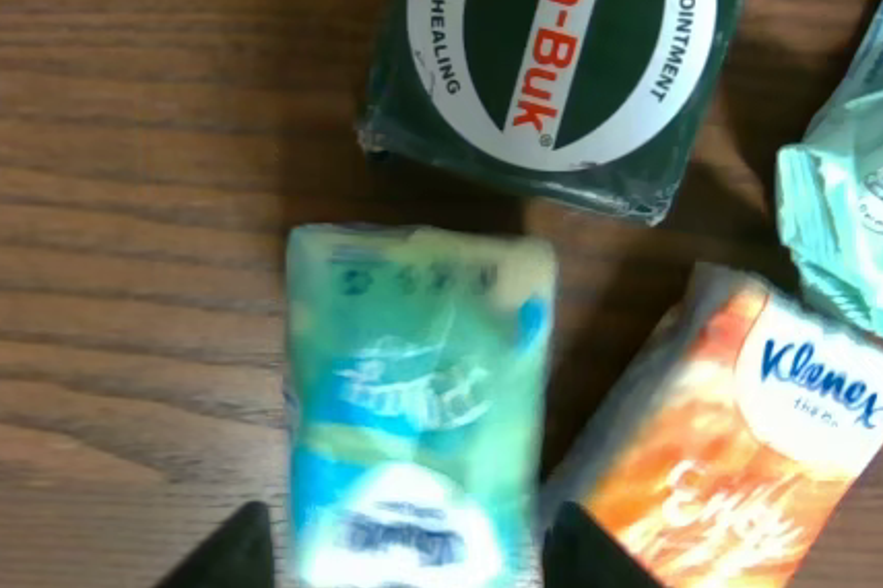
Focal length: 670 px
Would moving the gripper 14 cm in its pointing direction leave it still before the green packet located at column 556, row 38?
nope
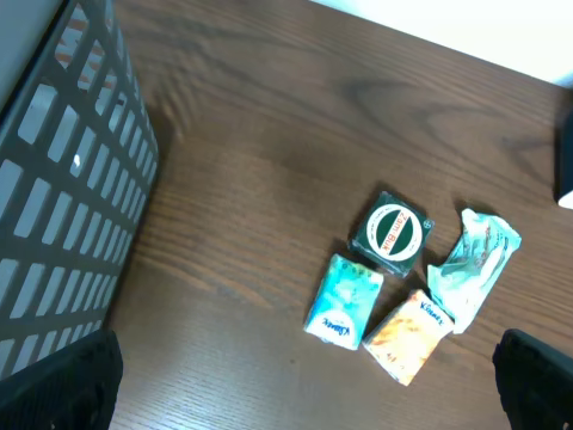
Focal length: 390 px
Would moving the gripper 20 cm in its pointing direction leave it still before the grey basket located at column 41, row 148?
nope
